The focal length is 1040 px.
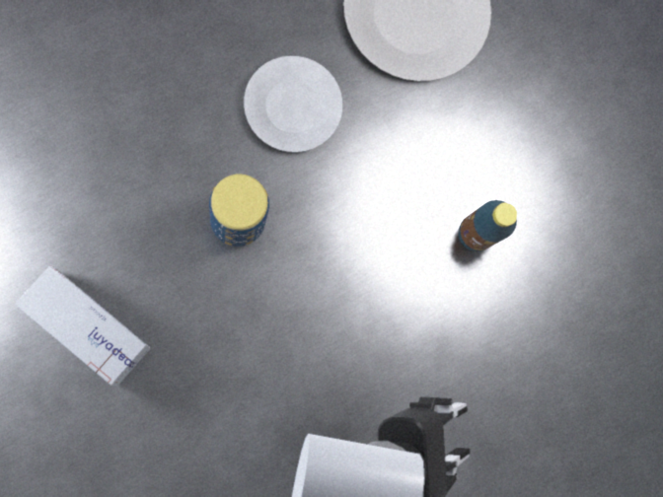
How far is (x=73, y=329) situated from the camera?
53.01 inches

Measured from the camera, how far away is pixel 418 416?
1.079 meters

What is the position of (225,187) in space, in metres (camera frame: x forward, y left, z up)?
(1.334, 0.136, 0.078)

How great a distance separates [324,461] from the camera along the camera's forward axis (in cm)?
93.1

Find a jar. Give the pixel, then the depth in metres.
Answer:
[238,209], 1.332 metres

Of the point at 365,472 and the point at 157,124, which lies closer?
the point at 365,472

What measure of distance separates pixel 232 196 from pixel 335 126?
235mm

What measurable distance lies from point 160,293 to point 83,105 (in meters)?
0.289

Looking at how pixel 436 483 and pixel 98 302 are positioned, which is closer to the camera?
pixel 436 483

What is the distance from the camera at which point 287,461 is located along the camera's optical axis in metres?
1.439

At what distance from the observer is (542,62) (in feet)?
5.112

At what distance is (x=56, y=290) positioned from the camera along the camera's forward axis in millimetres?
1351

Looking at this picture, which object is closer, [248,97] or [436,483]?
[436,483]

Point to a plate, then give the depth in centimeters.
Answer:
(293,104), 150.5 centimeters

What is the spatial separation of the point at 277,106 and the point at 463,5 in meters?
0.321

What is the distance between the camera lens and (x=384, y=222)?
59.03 inches

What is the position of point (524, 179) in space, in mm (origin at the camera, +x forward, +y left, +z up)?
(1530, -286, 102)

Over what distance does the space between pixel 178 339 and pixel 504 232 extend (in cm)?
47.3

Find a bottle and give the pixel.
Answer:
[487,225]

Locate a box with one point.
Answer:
(82, 325)

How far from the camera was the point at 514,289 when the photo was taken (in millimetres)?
1506
